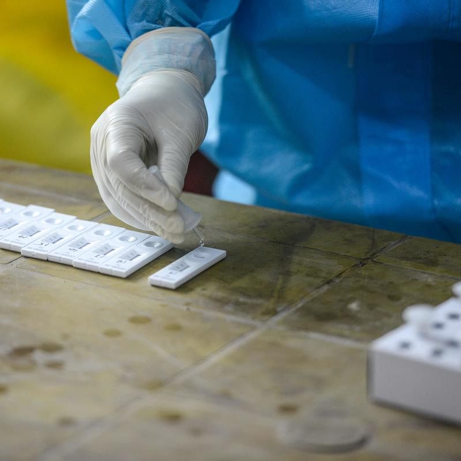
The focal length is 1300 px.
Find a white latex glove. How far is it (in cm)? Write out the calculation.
Pixel: (152, 129)
Edge pixels: (132, 224), (175, 27)
Span in pixels = √((175 − 132)² + (224 − 27)²) = 202 px
True span ≈ 15.0 cm
Distance = focal length × true span / span in pixels = 1300 × 15.0 / 202 = 96.5 cm
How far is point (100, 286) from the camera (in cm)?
90.1
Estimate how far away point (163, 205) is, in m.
0.919
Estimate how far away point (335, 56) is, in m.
1.109
